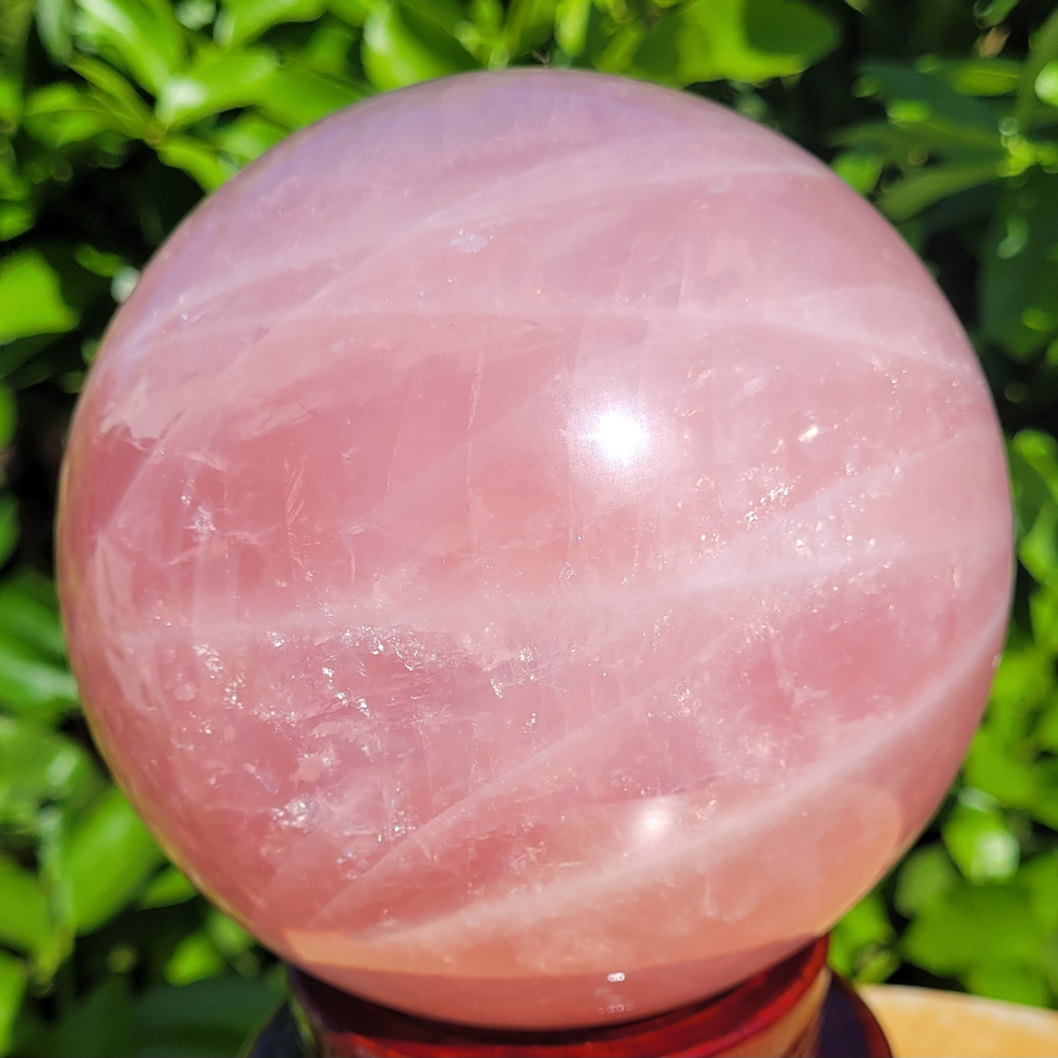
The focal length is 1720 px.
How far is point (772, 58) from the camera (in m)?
0.378
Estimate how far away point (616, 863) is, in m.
0.253
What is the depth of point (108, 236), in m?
0.446
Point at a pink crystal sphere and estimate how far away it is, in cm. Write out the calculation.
Position in the image: (533, 545)
Edge pixels: (459, 1019), (607, 78)
Size in pixels = sqrt((607 - 459)**2 + (1019 - 78)**2) = 953 px
Real size ~ 14.1 cm
Depth = focal length * real size / size in pixels = 1720 * 14.1 / 953 = 25.4 cm
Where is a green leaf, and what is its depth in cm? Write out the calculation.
Position in the image: (107, 860)
Edge pixels: (86, 932), (124, 798)
Size in pixels = sqrt((124 - 86)**2 + (932 - 798)**2) = 139 px
Real size ~ 3.4 cm
Depth = focal length * real size / size in pixels = 1720 * 3.4 / 139 = 42.1 cm
